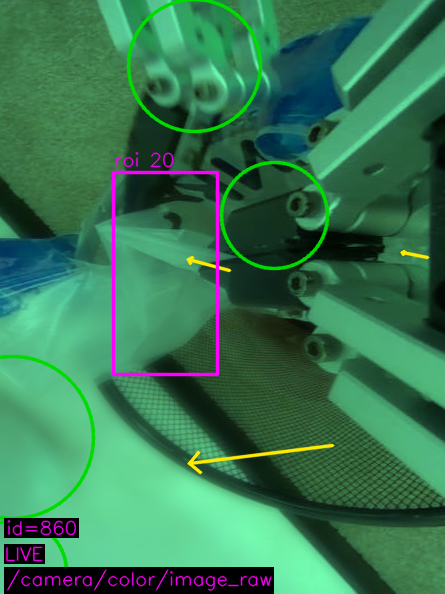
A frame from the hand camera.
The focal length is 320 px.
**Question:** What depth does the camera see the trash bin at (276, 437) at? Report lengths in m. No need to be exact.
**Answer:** 0.50 metres

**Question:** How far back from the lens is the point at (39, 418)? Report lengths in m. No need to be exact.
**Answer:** 0.33 metres

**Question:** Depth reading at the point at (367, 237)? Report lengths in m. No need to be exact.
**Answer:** 0.10 metres

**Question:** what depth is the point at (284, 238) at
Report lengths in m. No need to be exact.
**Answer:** 0.10 metres

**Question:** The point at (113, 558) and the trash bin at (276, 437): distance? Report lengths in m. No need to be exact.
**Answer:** 0.25 metres

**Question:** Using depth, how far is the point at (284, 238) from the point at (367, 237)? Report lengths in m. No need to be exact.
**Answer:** 0.02 metres

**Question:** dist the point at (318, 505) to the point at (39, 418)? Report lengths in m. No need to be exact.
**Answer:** 0.23 metres

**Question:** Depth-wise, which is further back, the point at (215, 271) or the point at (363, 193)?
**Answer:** The point at (215, 271)

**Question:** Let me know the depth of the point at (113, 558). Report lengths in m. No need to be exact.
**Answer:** 0.30 metres

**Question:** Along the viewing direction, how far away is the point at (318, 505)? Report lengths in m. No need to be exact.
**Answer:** 0.20 metres

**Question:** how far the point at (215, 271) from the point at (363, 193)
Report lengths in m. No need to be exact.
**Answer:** 0.06 metres

